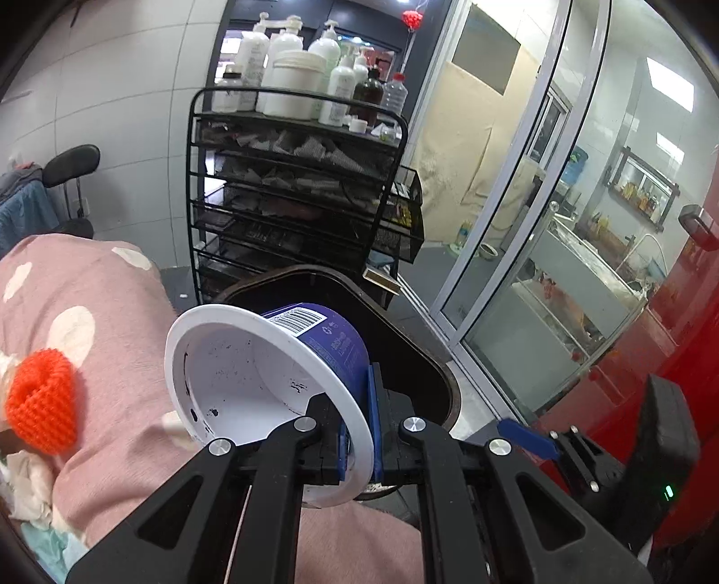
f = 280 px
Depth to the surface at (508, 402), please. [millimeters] approx. 1018 mm
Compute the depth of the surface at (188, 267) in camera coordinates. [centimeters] approx. 120.8 cm
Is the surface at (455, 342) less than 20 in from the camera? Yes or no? no
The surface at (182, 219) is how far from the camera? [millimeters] approx. 1033 mm
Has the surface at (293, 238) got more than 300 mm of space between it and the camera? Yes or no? yes
